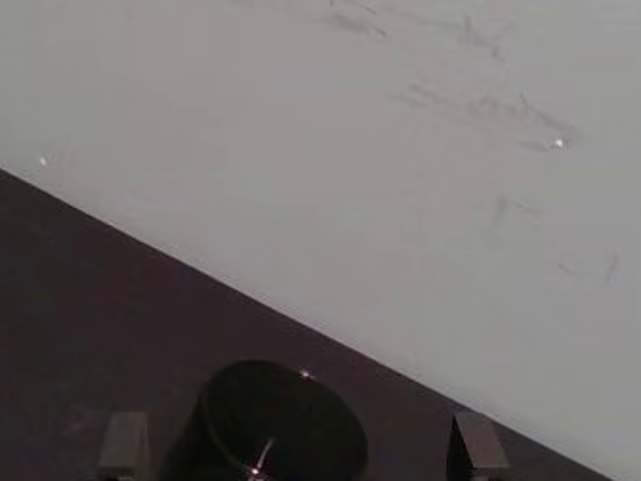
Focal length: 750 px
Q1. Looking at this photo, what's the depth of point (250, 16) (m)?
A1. 0.393m

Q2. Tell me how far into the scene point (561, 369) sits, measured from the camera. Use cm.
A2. 42.8cm

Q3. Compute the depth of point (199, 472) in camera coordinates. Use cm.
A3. 26.6cm

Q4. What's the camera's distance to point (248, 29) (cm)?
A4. 39.6cm

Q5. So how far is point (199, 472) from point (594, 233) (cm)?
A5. 23.9cm

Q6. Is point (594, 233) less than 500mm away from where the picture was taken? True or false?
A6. true

